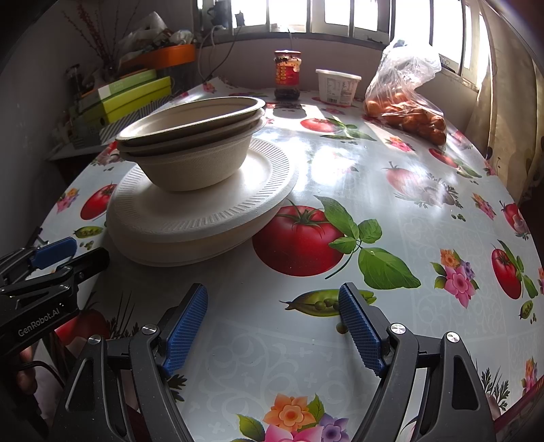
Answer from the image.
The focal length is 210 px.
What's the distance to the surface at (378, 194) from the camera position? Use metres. Depth: 0.189 m.
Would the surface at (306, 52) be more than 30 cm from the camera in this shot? yes
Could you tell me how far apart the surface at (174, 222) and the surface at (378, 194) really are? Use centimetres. 18.5 cm
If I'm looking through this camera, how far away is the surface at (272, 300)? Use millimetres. Around 120 mm.
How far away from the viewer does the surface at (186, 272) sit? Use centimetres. I'd estimate 13.3 cm.
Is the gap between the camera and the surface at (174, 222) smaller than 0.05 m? no
